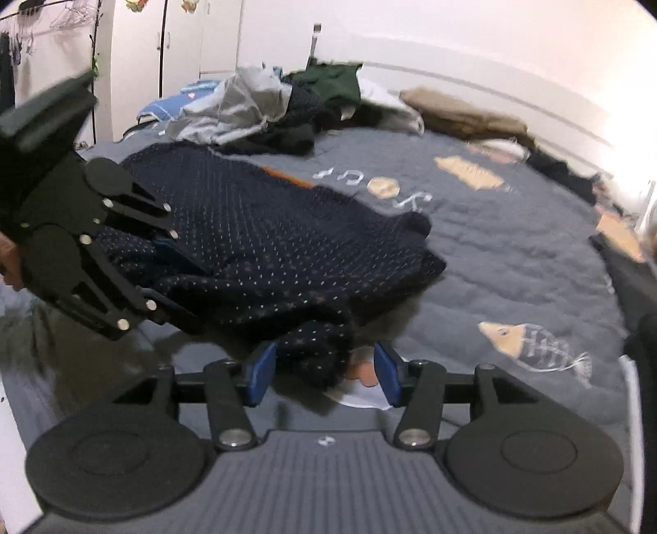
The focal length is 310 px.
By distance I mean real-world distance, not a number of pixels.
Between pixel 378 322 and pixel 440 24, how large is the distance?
1.83 m

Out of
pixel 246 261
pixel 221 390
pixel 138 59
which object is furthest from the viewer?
pixel 138 59

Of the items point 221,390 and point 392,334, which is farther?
point 392,334

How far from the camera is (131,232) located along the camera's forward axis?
0.633 feet

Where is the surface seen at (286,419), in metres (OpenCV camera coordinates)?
(-0.024, 0.086, 0.169)

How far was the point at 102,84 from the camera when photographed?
1362mm

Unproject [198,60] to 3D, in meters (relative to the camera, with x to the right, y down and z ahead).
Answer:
(-0.986, -1.675, 1.783)

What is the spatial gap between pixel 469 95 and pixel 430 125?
432 mm

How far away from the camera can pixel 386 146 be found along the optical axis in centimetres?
80.3

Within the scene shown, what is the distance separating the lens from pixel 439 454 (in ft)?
0.17

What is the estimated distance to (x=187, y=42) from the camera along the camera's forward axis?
159.7 centimetres

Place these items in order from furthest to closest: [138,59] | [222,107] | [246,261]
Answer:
[138,59] > [222,107] > [246,261]

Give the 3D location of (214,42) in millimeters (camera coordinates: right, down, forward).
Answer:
(-891, -1878, 1798)

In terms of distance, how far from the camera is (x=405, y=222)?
1.084 ft

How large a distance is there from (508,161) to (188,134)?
1132mm

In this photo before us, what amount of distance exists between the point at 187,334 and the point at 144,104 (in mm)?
2232

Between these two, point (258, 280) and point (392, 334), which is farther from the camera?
point (392, 334)

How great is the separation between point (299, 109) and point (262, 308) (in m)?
0.60

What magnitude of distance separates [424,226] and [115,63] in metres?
2.20

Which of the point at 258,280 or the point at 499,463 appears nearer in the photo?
the point at 499,463

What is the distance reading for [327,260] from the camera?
9.71 inches

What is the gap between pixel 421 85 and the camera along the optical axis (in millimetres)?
1416

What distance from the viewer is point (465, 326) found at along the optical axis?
25.0 cm
